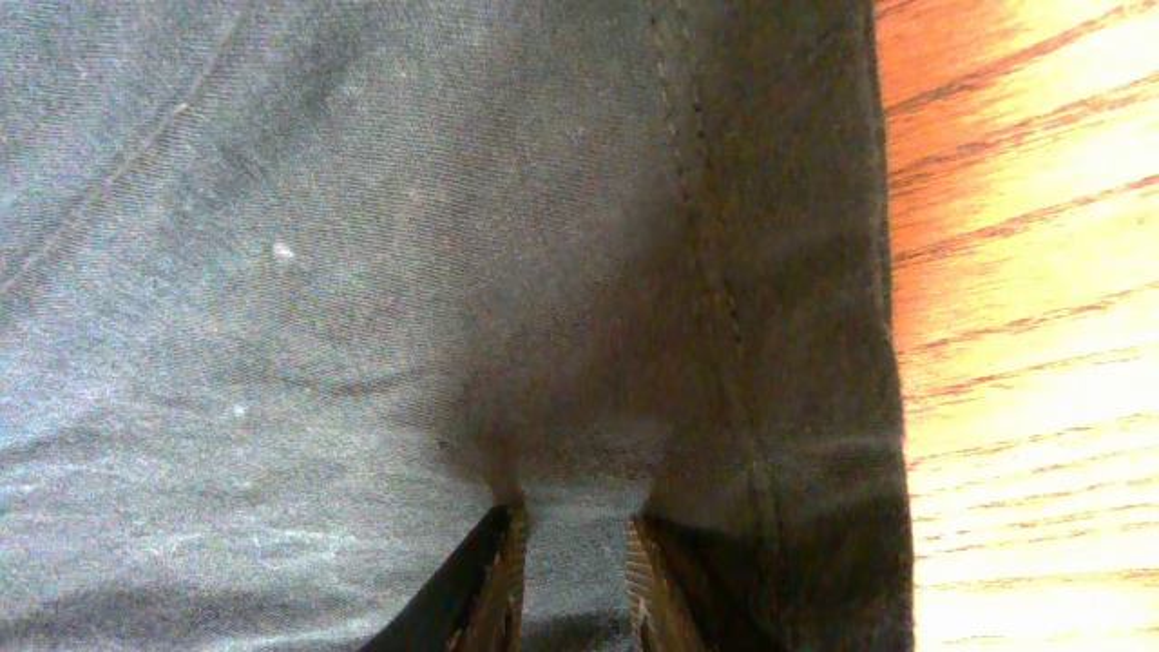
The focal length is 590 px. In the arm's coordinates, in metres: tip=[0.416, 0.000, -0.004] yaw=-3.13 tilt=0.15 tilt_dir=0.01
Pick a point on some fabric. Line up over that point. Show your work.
Fabric: pixel (444, 252)
Where the gripper would land: (575, 526)
Offset right in the picture ≈ -0.019 m
Offset up in the picture ≈ 0.045 m
Picture right, in the arm's axes = (cos(yaw), sin(yaw)) = (cos(-3.13), sin(-3.13)) = (-1.000, -0.012)
Picture up, in the arm's axes = (-sin(yaw), cos(yaw)) = (0.012, -1.000)
Move = offset right · picture right + offset up · picture up = -0.019 · (-1.000, -0.012) + 0.045 · (0.012, -1.000) = (0.020, -0.045) m
Target = tip + move = (0.416, 0.000) + (0.020, -0.045) = (0.436, -0.045) m
Length of the move = √(0.020² + (-0.045)²) = 0.049 m
Lined up before moving (within 0.02 m)? 0.049 ≥ 0.02, so no
